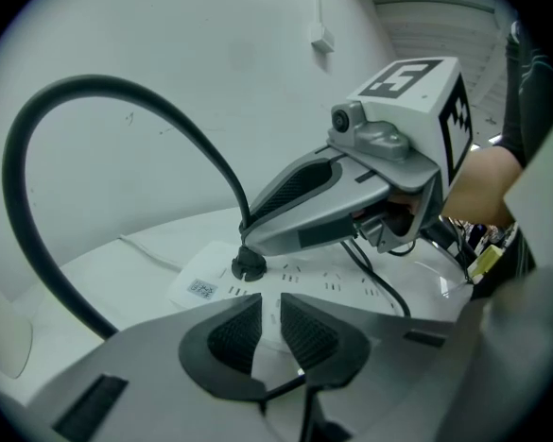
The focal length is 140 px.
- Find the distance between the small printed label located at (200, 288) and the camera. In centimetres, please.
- 12.2 cm
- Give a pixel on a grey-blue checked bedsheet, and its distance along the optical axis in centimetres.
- no grey-blue checked bedsheet visible
